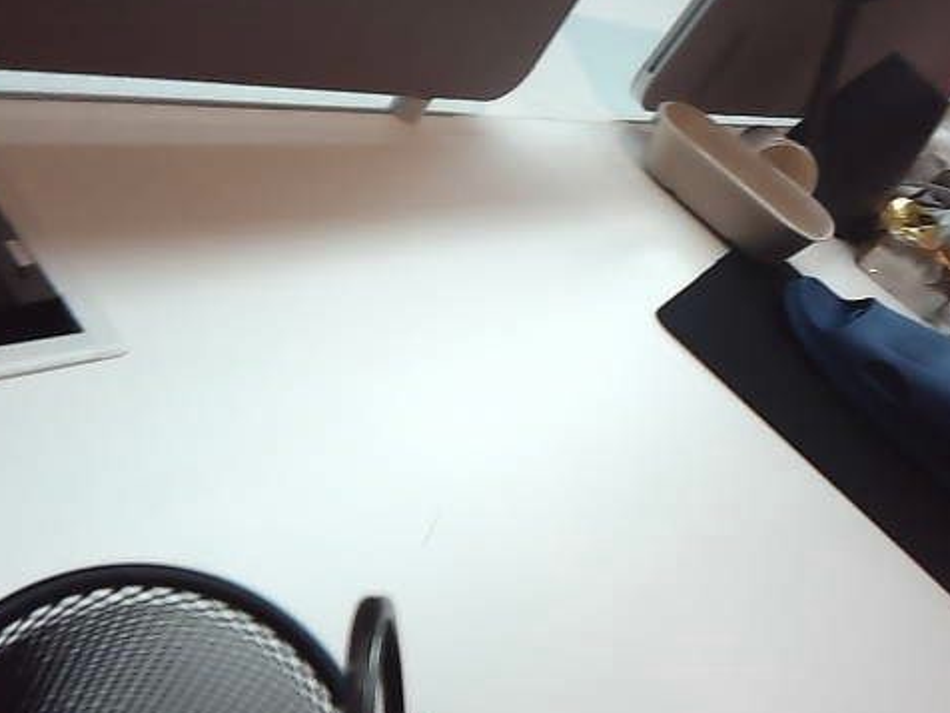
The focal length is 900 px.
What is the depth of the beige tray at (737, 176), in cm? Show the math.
Physical size ≈ 19.2 cm
Edges: (644, 136), (834, 231)
Apparent size = √((834 − 644)² + (231 − 136)²) = 212 px
Depth = focal length × physical size ÷ apparent size = 900 × 19.2 ÷ 212 = 81.5 cm
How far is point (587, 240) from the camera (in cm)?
66.2
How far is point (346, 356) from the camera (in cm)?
43.0
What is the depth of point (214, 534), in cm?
32.5
